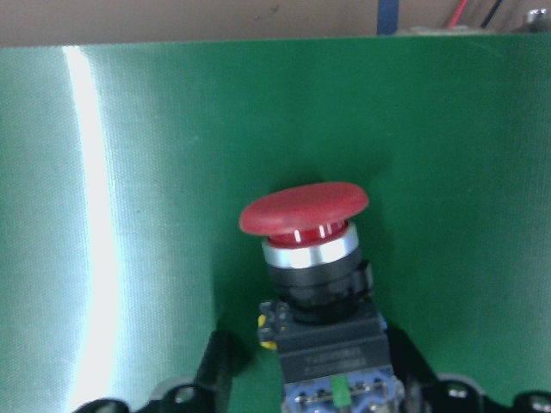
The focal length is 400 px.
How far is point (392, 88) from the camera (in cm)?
13.4
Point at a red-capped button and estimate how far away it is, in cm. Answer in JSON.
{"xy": [305, 215], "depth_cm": 11.6}
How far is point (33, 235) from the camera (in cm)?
14.8
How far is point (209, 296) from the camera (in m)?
0.150
